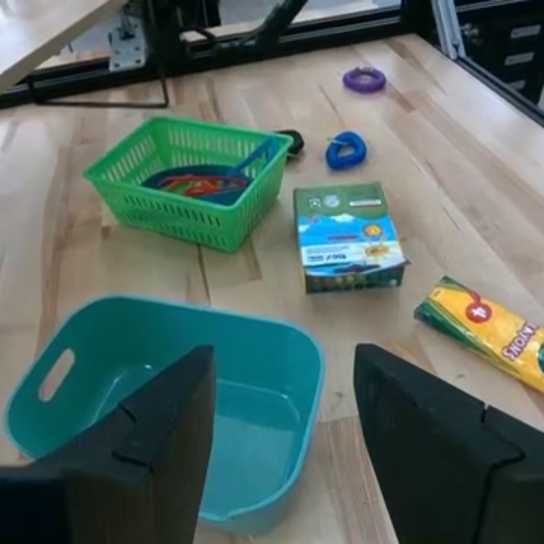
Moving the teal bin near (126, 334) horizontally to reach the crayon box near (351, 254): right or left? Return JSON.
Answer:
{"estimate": "right"}
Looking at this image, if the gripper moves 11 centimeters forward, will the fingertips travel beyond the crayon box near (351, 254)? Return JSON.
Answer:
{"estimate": false}
